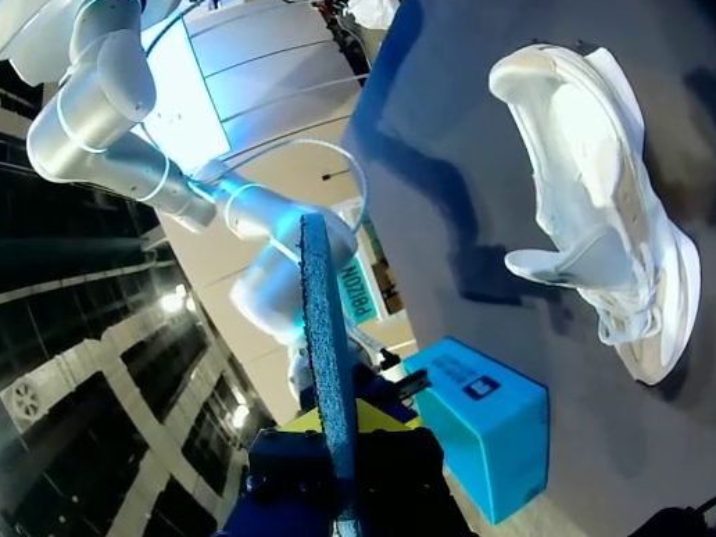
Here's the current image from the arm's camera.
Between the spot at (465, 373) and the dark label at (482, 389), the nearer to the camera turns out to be the dark label at (482, 389).
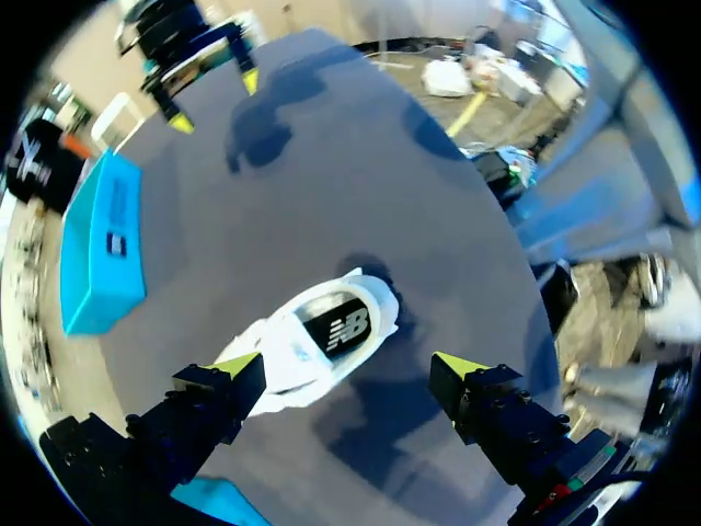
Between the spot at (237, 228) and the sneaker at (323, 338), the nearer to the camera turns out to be the sneaker at (323, 338).
